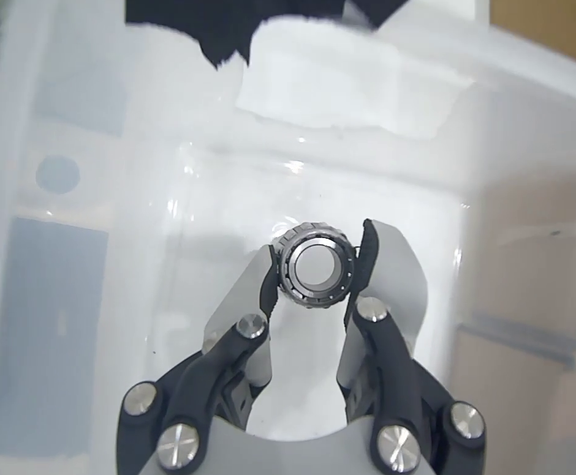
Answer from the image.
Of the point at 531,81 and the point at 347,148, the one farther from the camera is the point at 347,148.
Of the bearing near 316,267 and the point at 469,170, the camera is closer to the bearing near 316,267.
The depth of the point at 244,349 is 82 mm.
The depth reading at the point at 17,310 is 145 mm.
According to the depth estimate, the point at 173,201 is 155 mm from the camera.
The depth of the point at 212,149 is 157 mm.
